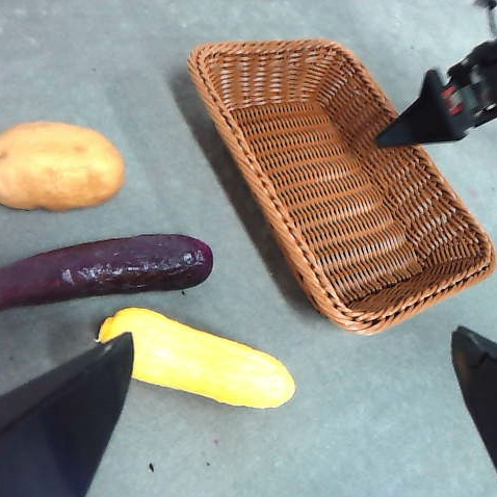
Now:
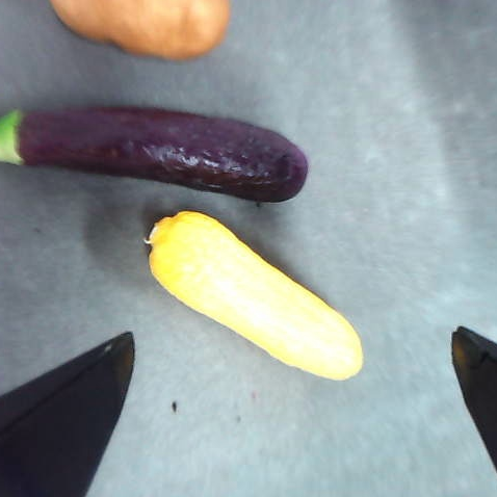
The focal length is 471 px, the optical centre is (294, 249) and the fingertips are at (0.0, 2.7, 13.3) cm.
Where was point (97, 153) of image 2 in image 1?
[44, 285]
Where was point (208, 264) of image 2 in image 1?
[146, 341]
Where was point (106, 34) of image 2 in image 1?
[35, 203]
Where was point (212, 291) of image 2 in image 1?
[154, 361]
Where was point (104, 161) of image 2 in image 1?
[51, 290]
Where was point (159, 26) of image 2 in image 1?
[72, 186]
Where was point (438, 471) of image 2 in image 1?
[392, 463]
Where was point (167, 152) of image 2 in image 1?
[98, 270]
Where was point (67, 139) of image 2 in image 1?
[20, 282]
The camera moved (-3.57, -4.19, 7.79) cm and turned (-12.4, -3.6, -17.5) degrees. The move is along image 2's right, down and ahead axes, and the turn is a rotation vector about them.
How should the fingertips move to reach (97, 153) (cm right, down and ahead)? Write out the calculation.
Match in image 1: (44, 285)
Lens distortion: small
With the camera's turn undone = (44, 285) rotated by (12.4, 3.6, 17.5) degrees = (91, 112)
Disparity in y = 112 - 153 = -41 px
Pixels from centre = 112 - 249 = -137 px
Depth = (focal length * move down - pixels from centre * move ahead) / disparity = (471 * (-4.19) - (-137) * 7.79) / (-41) = (-1973.49 - (-1067.23)) / (-41) = -906.26 / (-41) = 22.1 cm
Right of the camera = (x - centre x) * depth / focal length = (97 - 294) * 22.1 / 471 = -9.2 cm
Down from the camera = (y - centre y) * depth / focal length = (153 - 249) * 22.1 / 471 = -4.5 cm
From the fingertips = (right, down, depth) - fingertips = (-9.2, -4.5, 22.1) - (0.0, 2.7, 13.3) = (-9.2, -7.2, 8.8) cm
Would closing now pinch that exact spot? no
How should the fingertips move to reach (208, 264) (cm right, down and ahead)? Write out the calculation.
Match in image 1: (146, 341)
Lens distortion: small
With the camera's turn undone = (146, 341) rotated by (12.4, 3.6, 17.5) degrees = (174, 196)
Disparity in y = 196 - 264 = -68 px
Pixels from centre = 196 - 249 = -53 px
Depth = (focal length * move down - pixels from centre * move ahead) / disparity = (471 * (-4.19) - (-53) * 7.79) / (-68) = (-1973.49 - (-412.87)) / (-68) = -1560.62 / (-68) = 23.0 cm
Right of the camera = (x - centre x) * depth / focal length = (208 - 294) * 23.0 / 471 = -4.2 cm
Down from the camera = (y - centre y) * depth / focal length = (264 - 249) * 23.0 / 471 = 0.7 cm
From the fingertips = (right, down, depth) - fingertips = (-4.2, 0.7, 23.0) - (0.0, 2.7, 13.3) = (-4.2, -2.0, 9.7) cm
Would closing now pinch that exact spot? no
